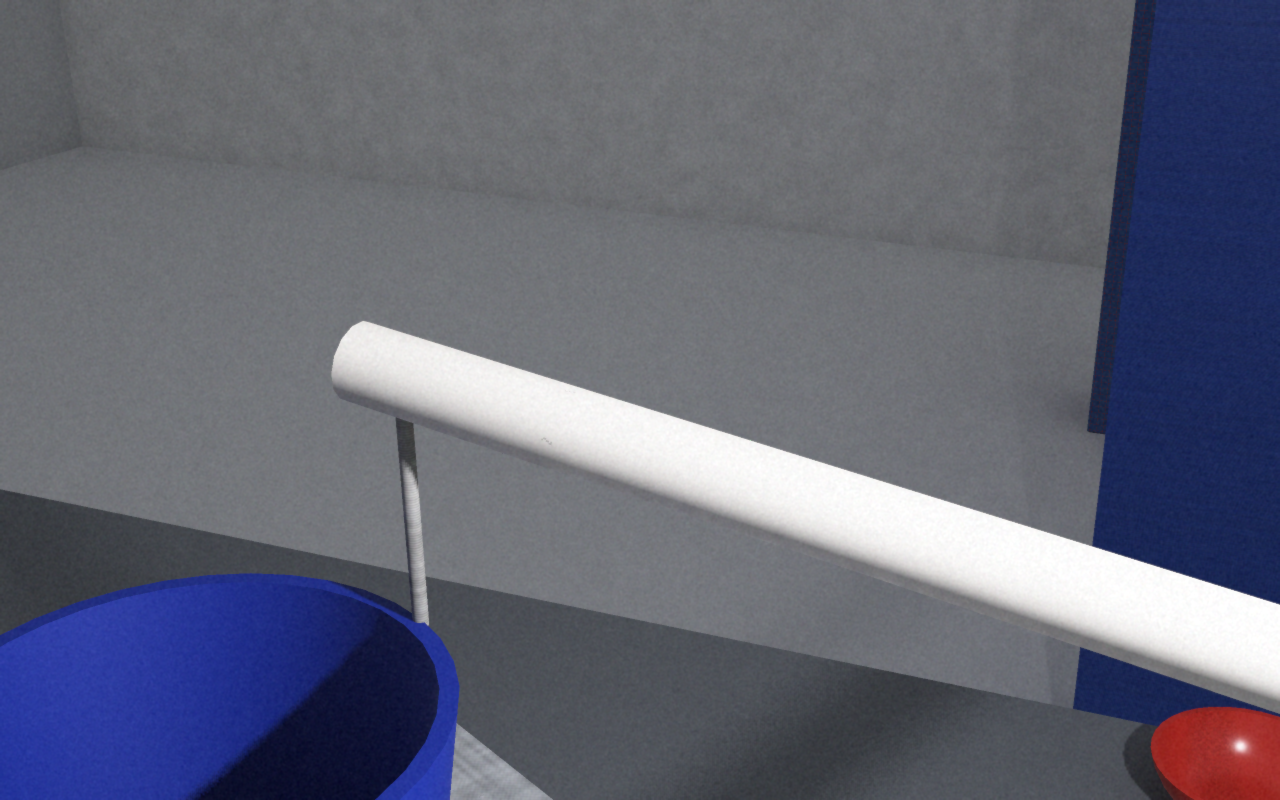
Measured from the camera, pixel 1208,697 is 5 feet away.
Measured from the camera, pixel 79,483 is 8 feet away.
Measured from the camera, pixel 280,454 is 9 feet away.
Measured from the camera, pixel 5,298 is 11 feet away.
Measured from the camera, pixel 359,70 is 14 feet away.
